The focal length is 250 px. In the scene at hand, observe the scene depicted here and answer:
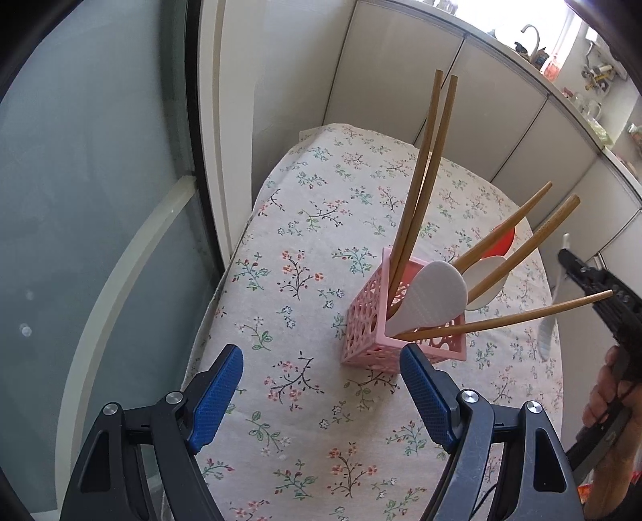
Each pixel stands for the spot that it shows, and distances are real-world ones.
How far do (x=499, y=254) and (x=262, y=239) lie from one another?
242 mm

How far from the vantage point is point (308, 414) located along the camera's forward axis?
207mm

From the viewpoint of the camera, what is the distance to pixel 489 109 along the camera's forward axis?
61.5cm

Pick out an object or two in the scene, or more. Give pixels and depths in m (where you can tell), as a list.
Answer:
- large white rice paddle [429, 297]: 0.174 m
- red spoon [504, 241]: 0.163 m
- pink lattice utensil basket [369, 321]
- glass door [80, 200]

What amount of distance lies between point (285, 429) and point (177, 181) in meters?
0.23

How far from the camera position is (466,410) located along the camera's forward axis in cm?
6.3

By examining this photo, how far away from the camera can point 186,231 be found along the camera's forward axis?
0.17 meters

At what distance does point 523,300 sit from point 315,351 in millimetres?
396

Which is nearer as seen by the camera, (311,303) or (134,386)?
(134,386)

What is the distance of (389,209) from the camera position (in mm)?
370

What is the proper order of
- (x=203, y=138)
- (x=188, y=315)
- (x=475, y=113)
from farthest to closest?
(x=475, y=113) > (x=188, y=315) > (x=203, y=138)

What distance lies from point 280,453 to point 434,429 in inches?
6.82

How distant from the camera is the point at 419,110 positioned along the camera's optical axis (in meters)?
0.75

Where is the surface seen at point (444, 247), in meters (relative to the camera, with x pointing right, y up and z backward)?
(0.195, 0.055, -0.361)

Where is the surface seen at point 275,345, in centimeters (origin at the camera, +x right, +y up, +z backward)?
(-4.6, -6.2, -23.2)

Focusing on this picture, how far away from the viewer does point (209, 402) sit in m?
0.07

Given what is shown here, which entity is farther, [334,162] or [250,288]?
[334,162]

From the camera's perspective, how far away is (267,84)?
0.37 metres
